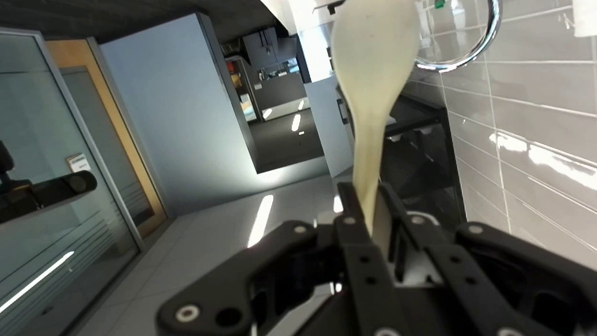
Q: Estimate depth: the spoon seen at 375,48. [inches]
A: 6.0
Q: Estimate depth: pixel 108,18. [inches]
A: 170.7
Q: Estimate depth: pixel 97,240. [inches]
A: 154.7
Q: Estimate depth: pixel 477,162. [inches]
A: 52.5
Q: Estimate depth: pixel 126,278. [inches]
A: 155.3
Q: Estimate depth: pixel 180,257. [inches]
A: 160.2
